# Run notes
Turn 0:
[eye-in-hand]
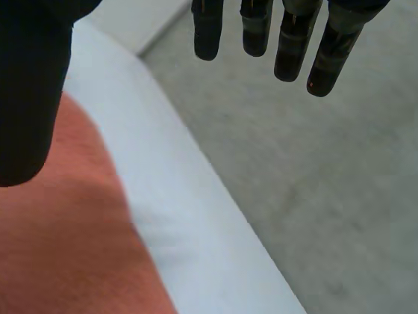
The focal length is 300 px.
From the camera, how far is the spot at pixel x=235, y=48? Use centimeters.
73.9 centimeters
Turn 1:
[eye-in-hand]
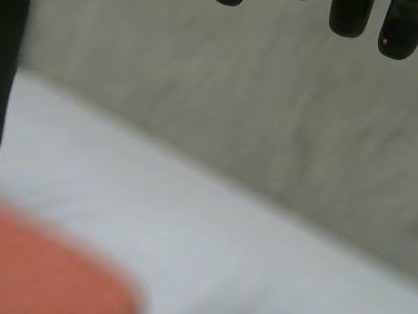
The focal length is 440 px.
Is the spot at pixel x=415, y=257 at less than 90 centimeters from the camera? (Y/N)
Y
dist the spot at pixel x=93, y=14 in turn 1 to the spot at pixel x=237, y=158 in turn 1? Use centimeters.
37.3 centimeters
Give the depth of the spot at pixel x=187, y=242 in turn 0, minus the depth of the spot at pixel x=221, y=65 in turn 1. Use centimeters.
-26.1 centimeters
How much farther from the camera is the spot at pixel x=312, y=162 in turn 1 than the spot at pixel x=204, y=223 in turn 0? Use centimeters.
13.3 centimeters
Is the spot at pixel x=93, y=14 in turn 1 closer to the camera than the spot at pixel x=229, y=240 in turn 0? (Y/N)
N
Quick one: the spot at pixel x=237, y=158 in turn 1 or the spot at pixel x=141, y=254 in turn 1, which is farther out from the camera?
the spot at pixel x=237, y=158 in turn 1
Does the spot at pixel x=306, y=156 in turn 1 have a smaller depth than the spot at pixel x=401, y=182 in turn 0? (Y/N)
N
